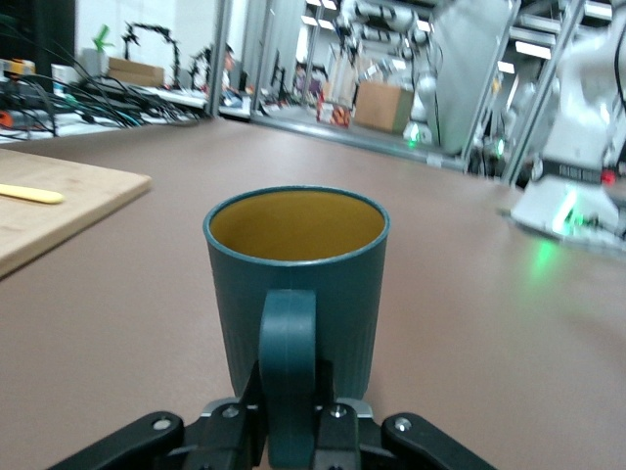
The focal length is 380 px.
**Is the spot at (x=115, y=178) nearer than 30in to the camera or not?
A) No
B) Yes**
B

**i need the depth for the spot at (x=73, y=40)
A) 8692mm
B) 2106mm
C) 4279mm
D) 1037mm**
D

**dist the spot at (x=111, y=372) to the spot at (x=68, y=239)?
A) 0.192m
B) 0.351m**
A

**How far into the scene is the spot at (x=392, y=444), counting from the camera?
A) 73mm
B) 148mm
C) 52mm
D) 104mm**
D

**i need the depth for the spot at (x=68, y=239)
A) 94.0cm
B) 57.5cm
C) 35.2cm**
C

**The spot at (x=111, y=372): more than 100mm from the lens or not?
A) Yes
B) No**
A

